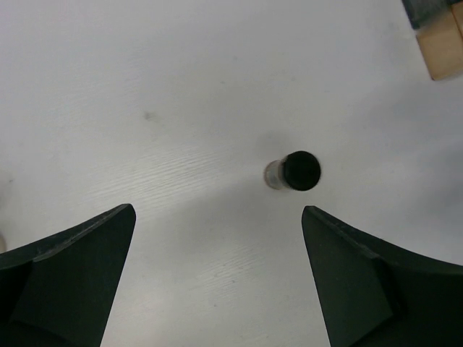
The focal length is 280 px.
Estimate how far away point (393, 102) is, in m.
0.404
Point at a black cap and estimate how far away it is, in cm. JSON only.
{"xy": [301, 165], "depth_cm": 28.6}
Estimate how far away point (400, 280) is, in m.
0.065
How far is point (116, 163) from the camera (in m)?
0.366
